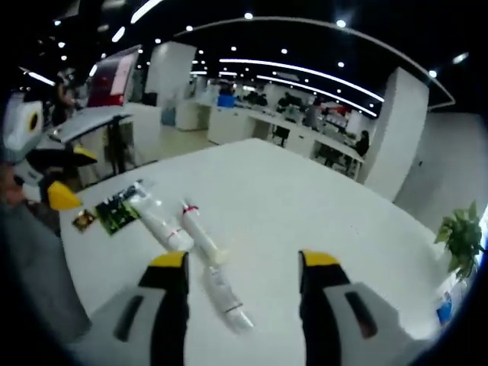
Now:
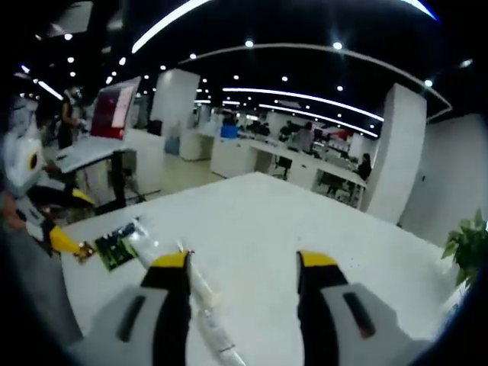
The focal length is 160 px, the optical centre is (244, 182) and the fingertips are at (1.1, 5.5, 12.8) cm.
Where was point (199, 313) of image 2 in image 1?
[204, 269]
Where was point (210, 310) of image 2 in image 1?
[216, 267]
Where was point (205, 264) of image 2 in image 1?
[209, 220]
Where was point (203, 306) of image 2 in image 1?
[208, 264]
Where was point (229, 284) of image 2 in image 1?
[234, 241]
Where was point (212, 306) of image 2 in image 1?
[218, 262]
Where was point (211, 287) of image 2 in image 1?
[216, 244]
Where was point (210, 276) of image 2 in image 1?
[214, 232]
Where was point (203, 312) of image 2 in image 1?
[208, 269]
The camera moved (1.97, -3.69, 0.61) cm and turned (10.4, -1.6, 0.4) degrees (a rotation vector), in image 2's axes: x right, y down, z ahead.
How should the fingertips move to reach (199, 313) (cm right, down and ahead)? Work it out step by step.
Match in image 1: (204, 269)
Lens distortion: too large to triangulate
Estimated depth ≈ 19.2 cm
Right of the camera ≈ -7.5 cm
Down from the camera ≈ 21.9 cm
From the fingertips = (right, down, depth) − fingertips = (-7.5, 21.9, 19.2) − (1.1, 5.5, 12.8) = (-8.6, 16.4, 6.4) cm
Between the fingers? no
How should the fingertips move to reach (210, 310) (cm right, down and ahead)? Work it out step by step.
Match in image 1: (216, 267)
Lens distortion: too large to triangulate
Estimated depth ≈ 19.3 cm
Right of the camera ≈ -5.4 cm
Down from the camera ≈ 20.9 cm
From the fingertips = (right, down, depth) − fingertips = (-5.4, 20.9, 19.3) − (1.1, 5.5, 12.8) = (-6.5, 15.4, 6.5) cm
Between the fingers? no
